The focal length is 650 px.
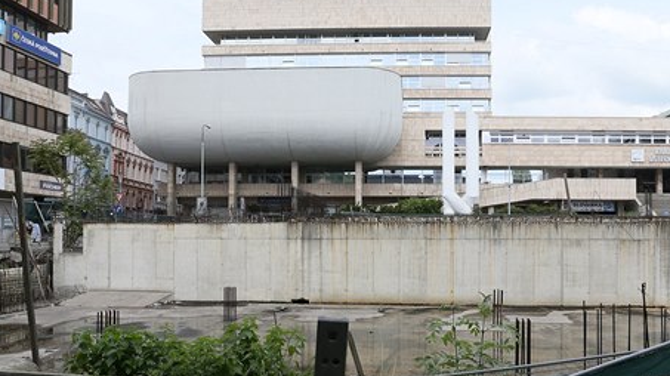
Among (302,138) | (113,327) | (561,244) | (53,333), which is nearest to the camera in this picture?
(113,327)

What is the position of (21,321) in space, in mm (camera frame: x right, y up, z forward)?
(-10793, -4640, 22968)

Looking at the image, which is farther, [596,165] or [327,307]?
[596,165]

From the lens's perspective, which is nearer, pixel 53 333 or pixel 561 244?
pixel 53 333

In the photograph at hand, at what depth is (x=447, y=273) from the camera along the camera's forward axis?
2883 centimetres

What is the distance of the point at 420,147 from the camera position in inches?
2263

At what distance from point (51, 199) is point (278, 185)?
18.7m

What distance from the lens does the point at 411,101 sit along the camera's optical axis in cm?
6770

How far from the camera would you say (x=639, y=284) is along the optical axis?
27417 millimetres

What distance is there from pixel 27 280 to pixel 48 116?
40.7m

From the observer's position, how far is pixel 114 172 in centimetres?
7811

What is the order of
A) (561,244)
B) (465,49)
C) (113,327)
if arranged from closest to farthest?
(113,327), (561,244), (465,49)

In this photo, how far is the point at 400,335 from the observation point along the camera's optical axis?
2018 cm

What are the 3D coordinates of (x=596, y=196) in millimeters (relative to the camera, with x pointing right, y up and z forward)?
(20588, -614, 49504)

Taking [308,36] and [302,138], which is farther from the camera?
[308,36]

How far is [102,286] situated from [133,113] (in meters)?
26.4

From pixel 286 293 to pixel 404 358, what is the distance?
14610 mm

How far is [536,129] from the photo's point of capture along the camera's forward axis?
55231 mm

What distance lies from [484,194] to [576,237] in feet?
82.3

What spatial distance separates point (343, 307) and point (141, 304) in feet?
28.9

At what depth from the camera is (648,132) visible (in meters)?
54.3

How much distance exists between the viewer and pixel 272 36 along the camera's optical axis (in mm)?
73667

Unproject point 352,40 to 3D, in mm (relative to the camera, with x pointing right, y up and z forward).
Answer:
(2019, 16092, 71605)
